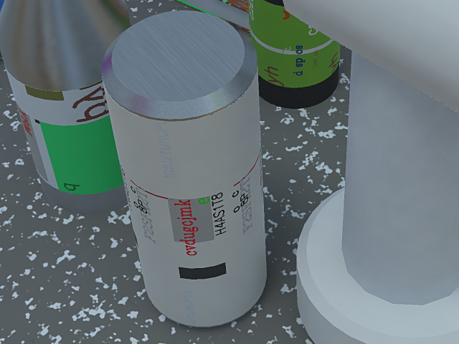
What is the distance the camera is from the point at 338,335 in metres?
0.39

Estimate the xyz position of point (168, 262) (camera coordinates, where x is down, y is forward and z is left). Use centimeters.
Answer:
(3.5, 38.7, 2.3)

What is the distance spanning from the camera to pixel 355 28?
0.29 meters

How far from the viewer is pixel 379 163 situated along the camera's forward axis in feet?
1.08

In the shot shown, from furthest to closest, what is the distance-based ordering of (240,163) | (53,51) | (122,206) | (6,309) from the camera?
(122,206) > (6,309) > (53,51) > (240,163)

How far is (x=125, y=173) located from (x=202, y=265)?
1.95 inches

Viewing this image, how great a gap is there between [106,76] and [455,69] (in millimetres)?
123

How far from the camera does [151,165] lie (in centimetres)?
34.3

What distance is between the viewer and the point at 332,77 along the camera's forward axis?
500mm

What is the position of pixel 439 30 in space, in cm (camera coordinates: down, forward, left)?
(-3.7, 26.4, -5.5)

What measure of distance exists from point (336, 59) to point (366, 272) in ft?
0.48

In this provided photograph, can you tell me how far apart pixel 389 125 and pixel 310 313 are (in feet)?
0.36

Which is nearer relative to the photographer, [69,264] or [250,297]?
[250,297]

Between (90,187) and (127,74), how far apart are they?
12.9 centimetres

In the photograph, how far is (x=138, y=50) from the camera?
0.34 metres

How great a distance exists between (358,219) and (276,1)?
133 mm

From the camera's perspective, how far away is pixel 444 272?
14.61 inches

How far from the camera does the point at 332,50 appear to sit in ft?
1.59

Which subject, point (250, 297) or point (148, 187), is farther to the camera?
point (250, 297)

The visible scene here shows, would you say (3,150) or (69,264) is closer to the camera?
(69,264)

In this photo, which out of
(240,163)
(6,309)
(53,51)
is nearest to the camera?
(240,163)

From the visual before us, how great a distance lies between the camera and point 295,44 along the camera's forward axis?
0.47 metres

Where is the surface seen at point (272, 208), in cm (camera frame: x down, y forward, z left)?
(1.7, 46.3, -2.0)
